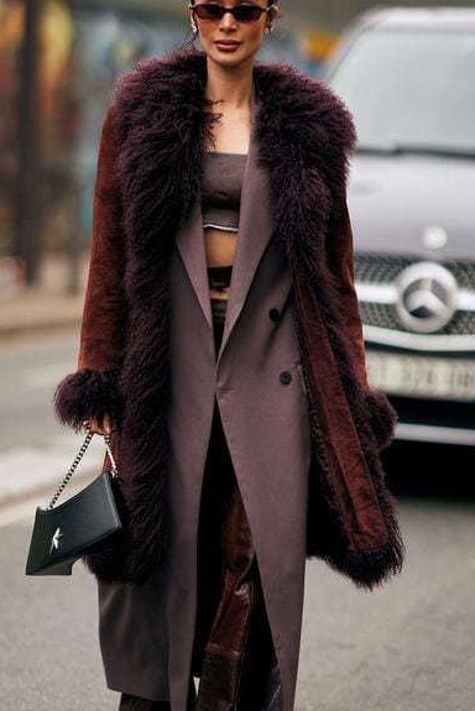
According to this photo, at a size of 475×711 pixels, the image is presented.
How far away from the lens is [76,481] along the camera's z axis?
853cm

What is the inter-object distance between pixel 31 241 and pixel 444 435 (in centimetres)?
1326

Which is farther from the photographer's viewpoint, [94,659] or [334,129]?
[94,659]

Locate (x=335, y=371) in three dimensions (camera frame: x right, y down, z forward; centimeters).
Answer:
(20, 3, 410)

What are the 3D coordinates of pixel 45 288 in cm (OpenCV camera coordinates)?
(-193, -67, 1996)

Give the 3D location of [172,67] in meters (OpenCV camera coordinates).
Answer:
(-0.13, -0.60, 4.14)

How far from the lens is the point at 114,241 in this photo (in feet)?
13.6

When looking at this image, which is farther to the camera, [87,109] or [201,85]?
[87,109]

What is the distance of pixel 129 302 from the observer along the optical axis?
4.13m

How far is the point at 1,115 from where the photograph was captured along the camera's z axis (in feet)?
72.6

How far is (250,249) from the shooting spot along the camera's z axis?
13.3 ft

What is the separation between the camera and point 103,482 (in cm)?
408

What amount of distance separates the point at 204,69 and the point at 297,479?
877mm

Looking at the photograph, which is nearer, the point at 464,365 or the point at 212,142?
the point at 212,142

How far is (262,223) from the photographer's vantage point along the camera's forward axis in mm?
4043

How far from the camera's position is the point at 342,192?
13.8ft

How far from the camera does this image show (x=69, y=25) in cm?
2356

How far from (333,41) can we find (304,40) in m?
1.58

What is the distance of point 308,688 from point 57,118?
18709mm

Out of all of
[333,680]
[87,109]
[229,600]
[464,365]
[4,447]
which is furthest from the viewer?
[87,109]

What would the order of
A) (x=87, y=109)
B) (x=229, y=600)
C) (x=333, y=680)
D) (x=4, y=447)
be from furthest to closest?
1. (x=87, y=109)
2. (x=4, y=447)
3. (x=333, y=680)
4. (x=229, y=600)

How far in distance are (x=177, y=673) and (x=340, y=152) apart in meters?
1.13

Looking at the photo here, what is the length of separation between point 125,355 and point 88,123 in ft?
67.5
